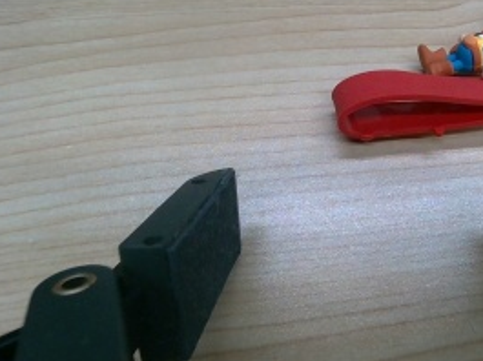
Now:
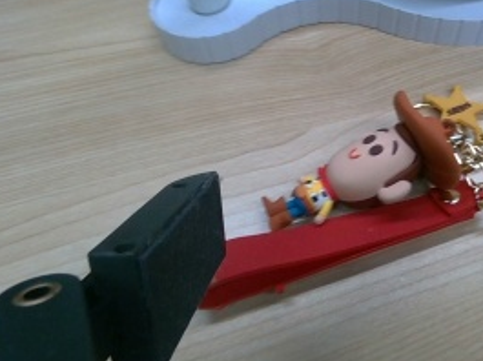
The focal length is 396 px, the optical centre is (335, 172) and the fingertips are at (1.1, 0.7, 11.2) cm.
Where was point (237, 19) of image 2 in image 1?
out of view
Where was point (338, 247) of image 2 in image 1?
out of view
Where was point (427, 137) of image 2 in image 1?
out of view
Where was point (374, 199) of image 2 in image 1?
out of view
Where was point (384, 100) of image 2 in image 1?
out of view
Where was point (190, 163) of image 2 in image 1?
[334, 9]
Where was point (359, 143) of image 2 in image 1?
out of view
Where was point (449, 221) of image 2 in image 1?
out of view
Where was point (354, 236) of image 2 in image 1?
out of view
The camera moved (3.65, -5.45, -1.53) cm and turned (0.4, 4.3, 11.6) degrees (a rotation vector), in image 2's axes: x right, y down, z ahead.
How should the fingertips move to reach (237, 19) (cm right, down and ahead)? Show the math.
Match in image 1: out of view, so can't triangulate
Depth ≈ 18.8 cm
Right of the camera = (x - centre x) × depth / focal length = (237 - 335) × 18.8 / 396 = -4.7 cm
Down from the camera = (y - centre y) × depth / focal length = (19 - 172) × 18.8 / 396 = -7.3 cm
Offset = (right, down, depth) - fingertips = (-4.7, -7.3, 18.8) - (1.1, 0.7, 11.2) = (-5.8, -8.0, 7.6) cm
Would the fingertips close on that exact spot? no
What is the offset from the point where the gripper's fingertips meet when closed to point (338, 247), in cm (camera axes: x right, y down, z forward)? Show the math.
Match in image 1: out of view, so can't triangulate
Depth ≈ 13.3 cm
Right of the camera = (x - centre x) × depth / focal length = (338 - 335) × 13.3 / 396 = 0.1 cm
Down from the camera = (y - centre y) × depth / focal length = (247 - 172) × 13.3 / 396 = 2.5 cm
Offset = (right, down, depth) - fingertips = (0.1, 2.5, 13.3) - (1.1, 0.7, 11.2) = (-1.0, 1.8, 2.1) cm
Would the fingertips close on that exact spot? no
